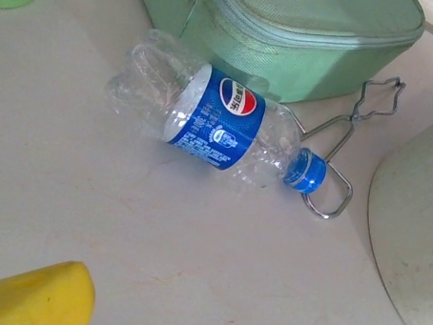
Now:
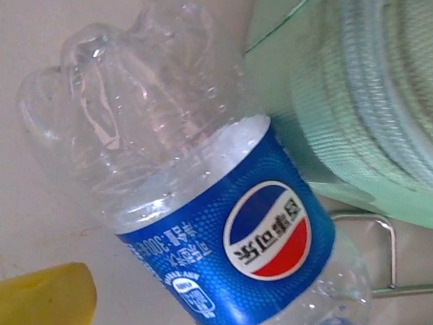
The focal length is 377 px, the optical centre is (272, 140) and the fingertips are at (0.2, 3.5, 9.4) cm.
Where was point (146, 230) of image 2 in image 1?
[193, 116]
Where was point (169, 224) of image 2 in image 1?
[201, 107]
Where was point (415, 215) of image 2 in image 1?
[291, 87]
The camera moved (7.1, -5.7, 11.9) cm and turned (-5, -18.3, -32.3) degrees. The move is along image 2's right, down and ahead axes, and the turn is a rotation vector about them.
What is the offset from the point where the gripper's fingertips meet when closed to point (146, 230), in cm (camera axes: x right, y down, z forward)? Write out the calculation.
Match in image 1: (193, 116)
Lens distortion: small
With the camera's turn undone = (193, 116) rotated by (5, 18.3, 32.3) degrees = (343, 79)
Parallax in x = 343 - 146 = 197 px
Pixels from centre = 343 - 272 = 71 px
Depth = (focal length * move right - pixels from centre * move ahead) / parallax = (377 * 7.1 - 71 * 11.9) / 197 = (2676.7 - 844.9) / 197 = 1831.8 / 197 = 9.3 cm
Right of the camera = (x - centre x) * depth / focal length = (146 - 272) * 9.3 / 377 = -3.1 cm
Down from the camera = (y - centre y) * depth / focal length = (230 - 140) * 9.3 / 377 = 2.2 cm
Offset = (right, down, depth) - fingertips = (-3.1, 2.2, 9.3) - (0.2, 3.5, 9.4) = (-3.3, -1.3, -0.1) cm
Between the fingers? maybe
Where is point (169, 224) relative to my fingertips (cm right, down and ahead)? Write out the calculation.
Match in image 1: (201, 107)
Lens distortion: small
With the camera's turn undone = (201, 107) rotated by (5, 18.3, 32.3) degrees = (355, 75)
Parallax in x = 355 - 169 = 186 px
Pixels from centre = 355 - 272 = 83 px
Depth = (focal length * move right - pixels from centre * move ahead) / parallax = (377 * 7.1 - 83 * 11.9) / 186 = (2676.7 - 987.7) / 186 = 1689 / 186 = 9.1 cm
Right of the camera = (x - centre x) * depth / focal length = (169 - 272) * 9.1 / 377 = -2.5 cm
Down from the camera = (y - centre y) * depth / focal length = (224 - 140) * 9.1 / 377 = 2.0 cm
Offset = (right, down, depth) - fingertips = (-2.5, 2.0, 9.1) - (0.2, 3.5, 9.4) = (-2.7, -1.5, -0.3) cm
Between the fingers? maybe
